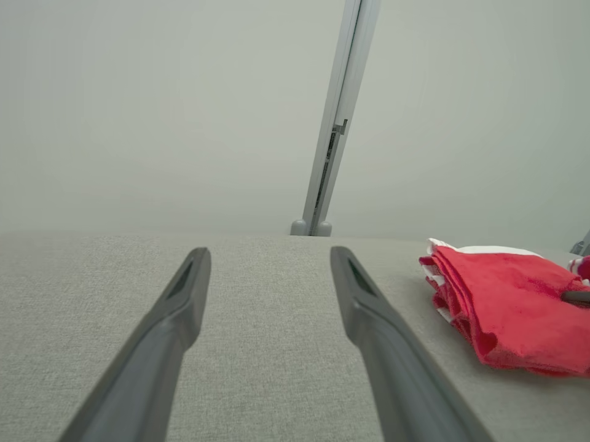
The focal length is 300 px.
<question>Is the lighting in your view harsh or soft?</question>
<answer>Soft and even</answer>
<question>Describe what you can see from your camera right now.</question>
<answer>A folded piece of bright red fabric with some white at its edge lies on a grey surface at the right, partly cut off by the frame. Two grey gripper fingers reach in from the bottom. Behind the surface is a plain pale backdrop with a slightly tilted metal-looking post in front of it.</answer>
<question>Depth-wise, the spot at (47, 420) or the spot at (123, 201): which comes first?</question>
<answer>Should be the spot at (47, 420).</answer>
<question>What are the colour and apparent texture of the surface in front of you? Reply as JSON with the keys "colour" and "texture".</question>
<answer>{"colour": "grey", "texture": "finely speckled, fabric-like"}</answer>
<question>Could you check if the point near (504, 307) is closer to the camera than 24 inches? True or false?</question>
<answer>True.</answer>
